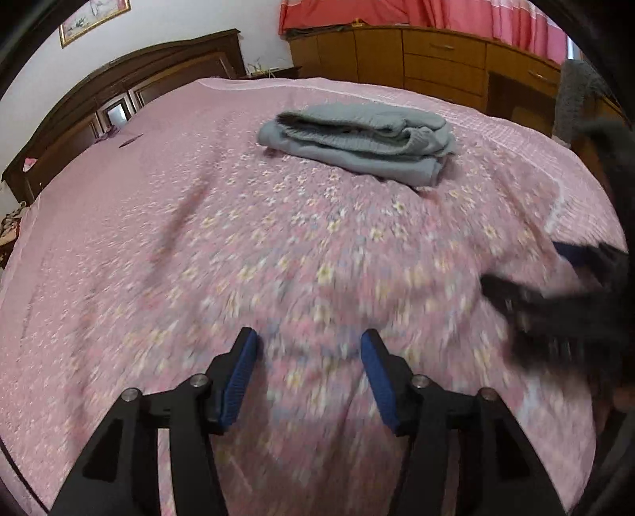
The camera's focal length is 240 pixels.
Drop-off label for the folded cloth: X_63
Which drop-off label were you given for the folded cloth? The drop-off label for the folded cloth is X_63.
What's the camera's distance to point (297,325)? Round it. 17 cm
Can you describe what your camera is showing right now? A bed with a pink floral cover and a folded grey-green cloth on top fills the view, with a wooden headboard, wooden cabinets and a reddish-pink curtain behind it and black gripper jaws in front.
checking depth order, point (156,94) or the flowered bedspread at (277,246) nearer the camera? the flowered bedspread at (277,246)
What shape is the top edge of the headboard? The top edge of the headboard is curved like an arch.
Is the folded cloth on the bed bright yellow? No, the folded cloth is a grey-green colour.
